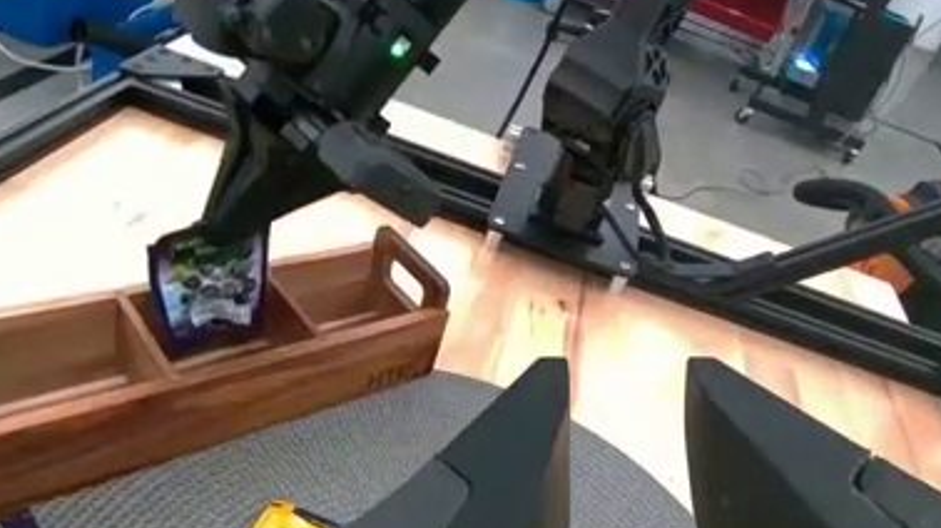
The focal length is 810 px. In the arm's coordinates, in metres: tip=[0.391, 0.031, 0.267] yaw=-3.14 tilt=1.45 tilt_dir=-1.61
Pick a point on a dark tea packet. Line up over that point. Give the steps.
Dark tea packet: pixel (207, 285)
Spot straight below the gripper: below the picture
Error right in the picture ≈ -0.135 m
Error up in the picture ≈ 0.267 m
Picture right, in the arm's axes = (cos(yaw), sin(yaw)) = (cos(-3.14), sin(-3.14)) = (-1.000, -0.002)
Picture up, in the arm's axes = (-sin(yaw), cos(yaw)) = (0.002, -1.000)
Move = error right · picture right + error up · picture up = -0.135 · (-1.000, -0.002) + 0.267 · (0.002, -1.000) = (0.136, -0.267) m
Goal = tip + move = (0.391, 0.031) + (0.136, -0.267) = (0.527, -0.236) m
Distance to move = √(0.136² + (-0.267)²) = 0.300 m
Already lined up (within 0.02 m)? 0.300 ≥ 0.02, so no
